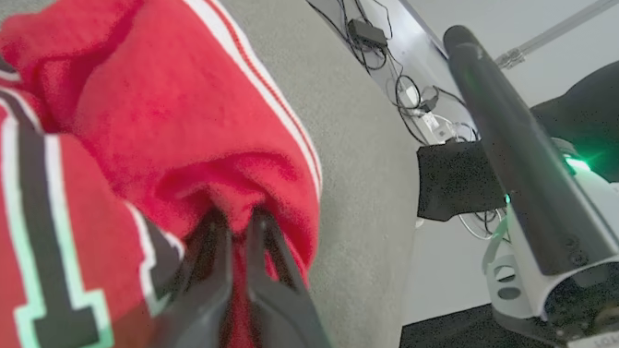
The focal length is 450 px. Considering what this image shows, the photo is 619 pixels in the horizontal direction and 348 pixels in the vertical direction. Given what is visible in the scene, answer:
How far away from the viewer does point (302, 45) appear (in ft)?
1.356

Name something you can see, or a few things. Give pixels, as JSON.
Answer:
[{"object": "garment", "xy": [27, 196]}]

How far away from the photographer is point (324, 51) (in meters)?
0.441

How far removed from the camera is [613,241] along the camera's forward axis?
16.6cm

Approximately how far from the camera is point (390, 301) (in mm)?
386

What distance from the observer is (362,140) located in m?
0.428
